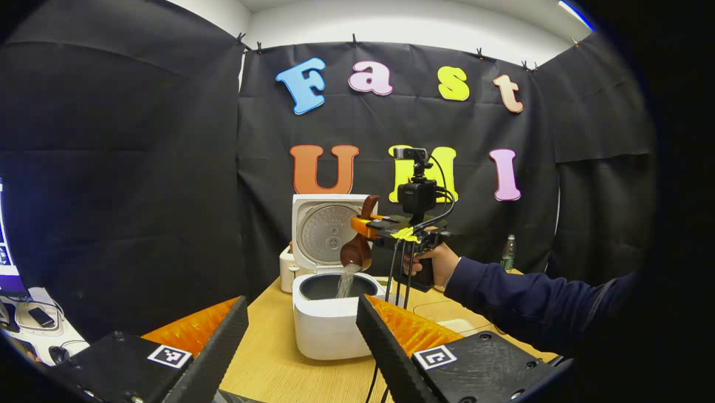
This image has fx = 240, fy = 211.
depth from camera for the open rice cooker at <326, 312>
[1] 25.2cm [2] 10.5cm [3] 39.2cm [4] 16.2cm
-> [3]
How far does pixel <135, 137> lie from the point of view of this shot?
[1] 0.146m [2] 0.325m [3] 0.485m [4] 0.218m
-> [3]
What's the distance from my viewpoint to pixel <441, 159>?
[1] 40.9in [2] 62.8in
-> [1]
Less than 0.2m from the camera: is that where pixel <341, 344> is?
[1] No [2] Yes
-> [1]
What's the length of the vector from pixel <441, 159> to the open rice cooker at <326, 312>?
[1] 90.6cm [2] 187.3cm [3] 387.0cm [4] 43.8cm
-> [1]
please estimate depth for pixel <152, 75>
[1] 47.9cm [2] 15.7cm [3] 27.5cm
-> [1]
